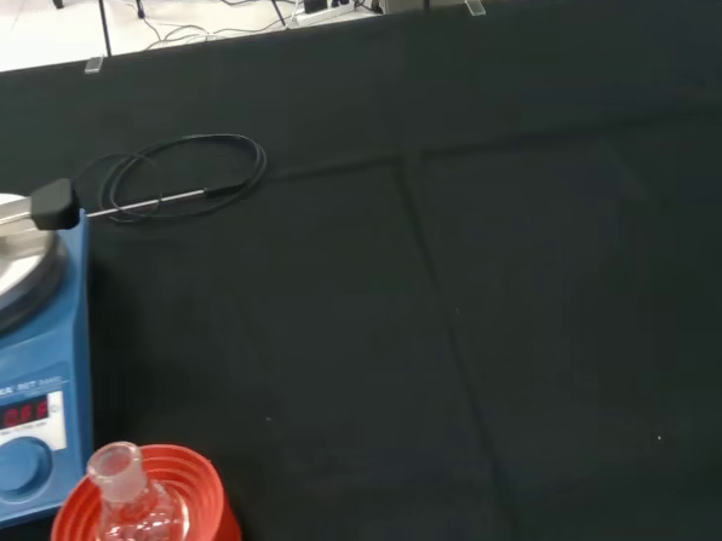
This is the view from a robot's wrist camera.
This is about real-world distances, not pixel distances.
[INFO] est. distance the spot at (231, 167) to the spot at (626, 201): 38.0cm
[INFO] flask pixel: (129, 507)
[INFO] distance camera to the spot at (373, 130): 77.9cm
